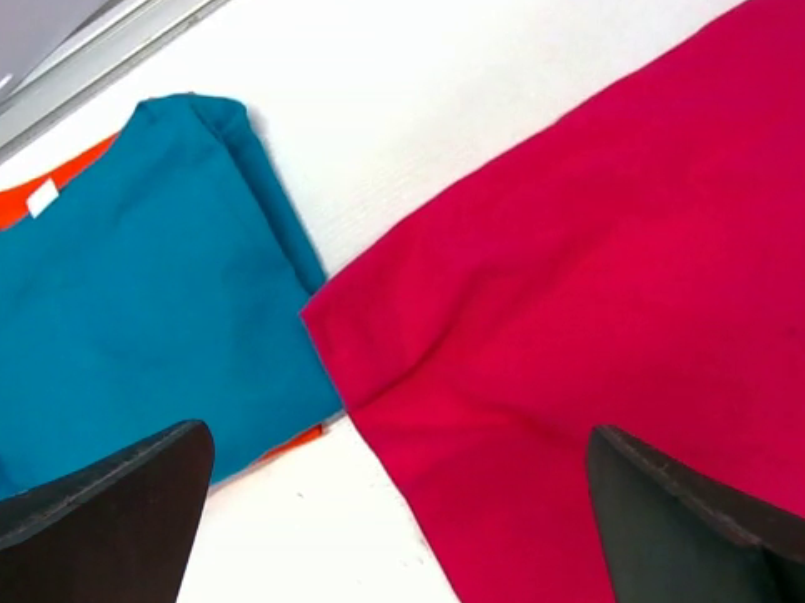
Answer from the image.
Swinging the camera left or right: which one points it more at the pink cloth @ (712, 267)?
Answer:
right
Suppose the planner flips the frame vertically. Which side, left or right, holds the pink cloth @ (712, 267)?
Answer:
right
